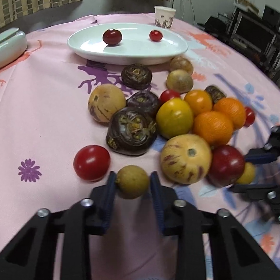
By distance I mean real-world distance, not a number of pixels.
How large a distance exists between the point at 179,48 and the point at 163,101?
0.191 meters

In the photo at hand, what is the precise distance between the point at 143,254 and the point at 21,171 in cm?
13.8

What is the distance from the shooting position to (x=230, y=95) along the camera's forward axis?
22.3 centimetres

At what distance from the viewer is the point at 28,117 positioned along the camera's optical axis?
0.484ft

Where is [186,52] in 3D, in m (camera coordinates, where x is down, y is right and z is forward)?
(-0.210, 0.114, 0.299)

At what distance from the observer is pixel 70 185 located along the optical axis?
11.5cm

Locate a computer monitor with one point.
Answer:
(252, 33)

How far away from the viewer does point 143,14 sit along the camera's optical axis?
1.630 feet

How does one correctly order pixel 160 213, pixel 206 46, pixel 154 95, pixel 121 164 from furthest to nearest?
pixel 206 46 > pixel 154 95 > pixel 121 164 > pixel 160 213

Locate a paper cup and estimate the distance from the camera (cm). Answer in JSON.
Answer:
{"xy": [164, 16], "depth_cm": 34.1}

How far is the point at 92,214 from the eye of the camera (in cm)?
7.2

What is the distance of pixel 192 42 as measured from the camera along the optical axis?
1.143 ft

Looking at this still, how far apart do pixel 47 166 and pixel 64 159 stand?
0.79 inches

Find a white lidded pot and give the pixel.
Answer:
[6,48]

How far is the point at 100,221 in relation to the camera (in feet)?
0.224

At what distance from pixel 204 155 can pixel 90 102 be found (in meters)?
0.121

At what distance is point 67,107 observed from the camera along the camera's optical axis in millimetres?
164

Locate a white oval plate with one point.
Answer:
[128,53]

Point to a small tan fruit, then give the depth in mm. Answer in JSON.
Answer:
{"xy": [132, 182], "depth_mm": 106}

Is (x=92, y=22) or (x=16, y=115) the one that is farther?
(x=92, y=22)

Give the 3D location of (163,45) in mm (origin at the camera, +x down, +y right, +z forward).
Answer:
(-222, 58, 294)

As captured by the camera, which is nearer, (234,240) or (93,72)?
(234,240)
